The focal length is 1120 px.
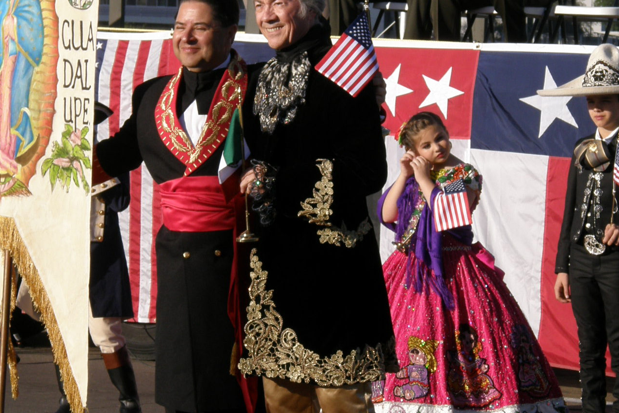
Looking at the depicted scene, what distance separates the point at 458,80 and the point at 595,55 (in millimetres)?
1637

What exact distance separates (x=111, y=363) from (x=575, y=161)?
245 cm

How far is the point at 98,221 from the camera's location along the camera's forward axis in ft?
18.0

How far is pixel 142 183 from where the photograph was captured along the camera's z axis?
744 cm

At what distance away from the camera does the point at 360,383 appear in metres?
3.25

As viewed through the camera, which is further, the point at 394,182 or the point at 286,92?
the point at 394,182

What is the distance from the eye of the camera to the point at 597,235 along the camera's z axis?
5.12 metres

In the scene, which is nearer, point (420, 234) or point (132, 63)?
point (420, 234)

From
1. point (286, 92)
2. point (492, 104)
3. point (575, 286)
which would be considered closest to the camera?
point (286, 92)

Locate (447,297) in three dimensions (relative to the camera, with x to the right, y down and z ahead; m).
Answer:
(0.64, 0.43, 5.27)

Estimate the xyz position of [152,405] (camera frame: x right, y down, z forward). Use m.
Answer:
(-0.87, 1.11, 6.20)

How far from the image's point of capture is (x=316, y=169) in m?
3.13

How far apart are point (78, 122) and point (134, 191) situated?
3.91 meters

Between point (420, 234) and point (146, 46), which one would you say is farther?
point (146, 46)

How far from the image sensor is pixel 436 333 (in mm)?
5247

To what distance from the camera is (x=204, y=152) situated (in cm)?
334

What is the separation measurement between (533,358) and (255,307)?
2.48m

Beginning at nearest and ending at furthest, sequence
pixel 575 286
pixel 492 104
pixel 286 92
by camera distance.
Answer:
pixel 286 92, pixel 575 286, pixel 492 104

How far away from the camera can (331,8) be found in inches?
306

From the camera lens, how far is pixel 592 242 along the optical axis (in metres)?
5.13

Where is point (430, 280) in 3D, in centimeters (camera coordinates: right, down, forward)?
(57, 35, 532)

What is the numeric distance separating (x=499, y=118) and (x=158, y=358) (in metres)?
3.86

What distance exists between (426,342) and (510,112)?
2042 millimetres
